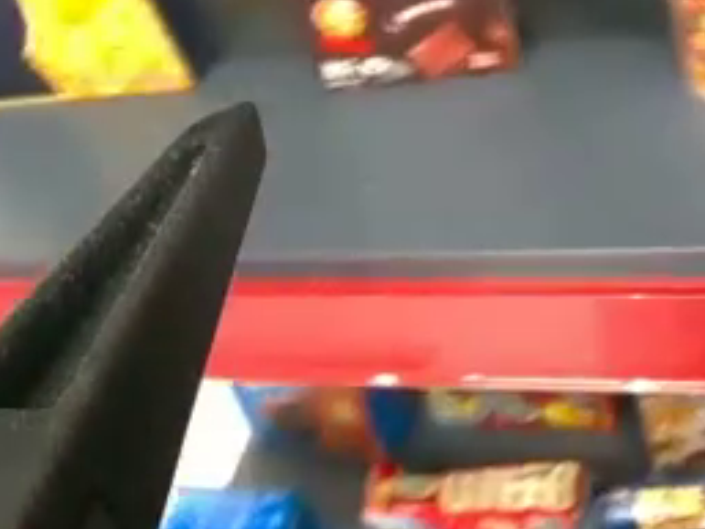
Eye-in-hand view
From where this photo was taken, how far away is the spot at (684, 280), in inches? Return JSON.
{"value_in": 10.7}
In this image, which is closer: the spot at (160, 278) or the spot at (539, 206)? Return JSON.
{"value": "spot at (160, 278)"}
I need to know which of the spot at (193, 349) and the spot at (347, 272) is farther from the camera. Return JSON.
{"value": "spot at (347, 272)"}
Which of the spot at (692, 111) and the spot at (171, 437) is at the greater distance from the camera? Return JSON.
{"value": "spot at (692, 111)"}
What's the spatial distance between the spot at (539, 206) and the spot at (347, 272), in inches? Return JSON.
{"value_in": 2.7}
